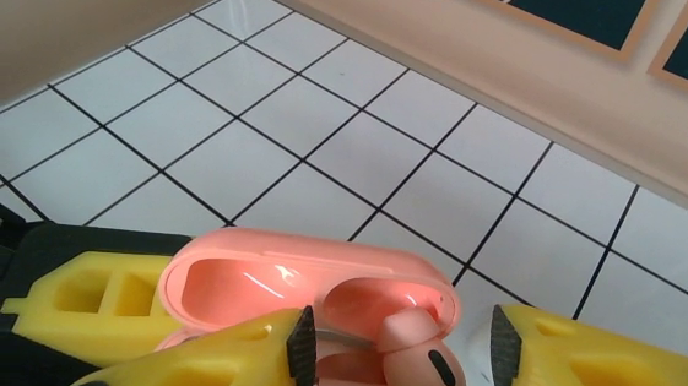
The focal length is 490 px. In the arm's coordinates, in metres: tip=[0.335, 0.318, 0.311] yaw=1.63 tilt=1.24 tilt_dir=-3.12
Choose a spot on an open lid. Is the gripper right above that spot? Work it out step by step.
Open lid: pixel (283, 278)
Going straight down, the gripper lands at: (398, 356)
Gap right in the picture ≈ -0.024 m
Gap up in the picture ≈ 0.011 m
Picture right, in the arm's axes = (cos(yaw), sin(yaw)) = (cos(1.63), sin(1.63)) = (-0.059, 0.998)
Picture up, in the arm's axes = (-sin(yaw), cos(yaw)) = (-0.998, -0.059)
Move = gap right · picture right + gap up · picture up = -0.024 · (-0.059, 0.998) + 0.011 · (-0.998, -0.059) = (-0.010, -0.025) m
Target = tip + move = (0.335, 0.318) + (-0.010, -0.025) = (0.325, 0.293) m
Distance to move = √((-0.010)² + (-0.025)²) = 0.027 m
Lined up (within 0.02 m)? 0.027 ≥ 0.02, so no
